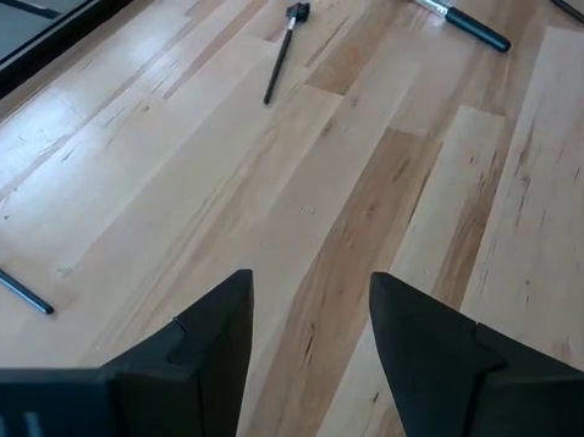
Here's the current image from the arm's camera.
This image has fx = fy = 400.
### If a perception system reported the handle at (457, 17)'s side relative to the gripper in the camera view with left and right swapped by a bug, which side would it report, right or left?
Left.

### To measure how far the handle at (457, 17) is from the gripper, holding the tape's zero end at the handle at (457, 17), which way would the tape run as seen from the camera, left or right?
Left.

